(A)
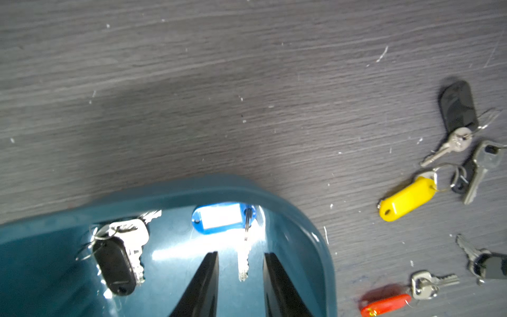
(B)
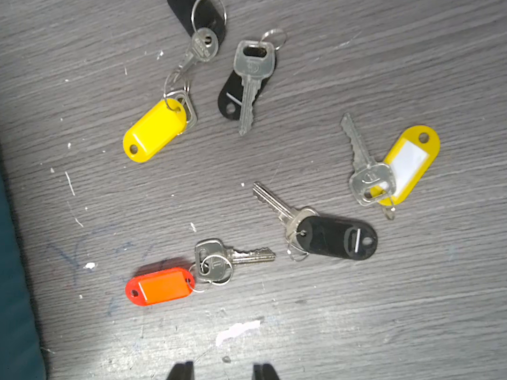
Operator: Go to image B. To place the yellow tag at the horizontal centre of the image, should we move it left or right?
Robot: right
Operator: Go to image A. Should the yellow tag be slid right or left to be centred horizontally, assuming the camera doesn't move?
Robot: left
